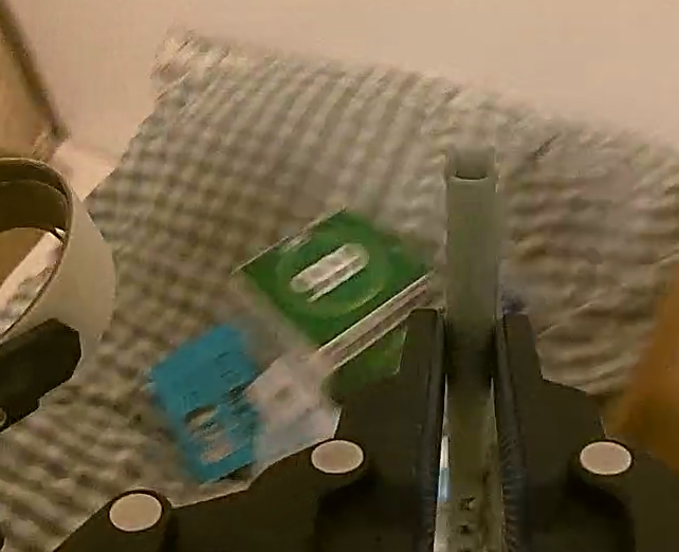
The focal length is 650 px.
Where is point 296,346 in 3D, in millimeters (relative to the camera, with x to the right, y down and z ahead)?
(-24, 38, 352)

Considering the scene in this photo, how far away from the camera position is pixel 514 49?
475mm

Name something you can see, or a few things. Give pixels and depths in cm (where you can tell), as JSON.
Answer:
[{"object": "blue blister pack", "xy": [209, 400], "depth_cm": 40.3}, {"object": "green medicine box", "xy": [342, 283], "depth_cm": 37.0}, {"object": "pale green folding hanger", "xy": [471, 236]}]

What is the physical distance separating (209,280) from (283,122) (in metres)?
0.134

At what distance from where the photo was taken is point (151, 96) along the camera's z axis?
72.3 cm

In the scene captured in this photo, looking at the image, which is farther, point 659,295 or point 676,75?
point 676,75

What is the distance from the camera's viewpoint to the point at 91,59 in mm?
734

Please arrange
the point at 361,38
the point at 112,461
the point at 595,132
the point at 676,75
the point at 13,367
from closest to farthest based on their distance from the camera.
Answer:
the point at 13,367
the point at 112,461
the point at 676,75
the point at 595,132
the point at 361,38

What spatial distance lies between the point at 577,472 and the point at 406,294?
0.290 m

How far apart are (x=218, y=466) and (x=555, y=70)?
1.236 feet

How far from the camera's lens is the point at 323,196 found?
46.8 centimetres

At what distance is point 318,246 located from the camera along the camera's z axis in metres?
0.389

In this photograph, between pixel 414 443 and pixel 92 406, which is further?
pixel 92 406

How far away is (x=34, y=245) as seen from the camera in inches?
29.26

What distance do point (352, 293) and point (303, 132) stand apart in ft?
0.563

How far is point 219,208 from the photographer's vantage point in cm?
47.4

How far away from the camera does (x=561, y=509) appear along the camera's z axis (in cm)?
7.2

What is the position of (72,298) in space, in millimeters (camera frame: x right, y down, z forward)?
(-71, 8, 164)
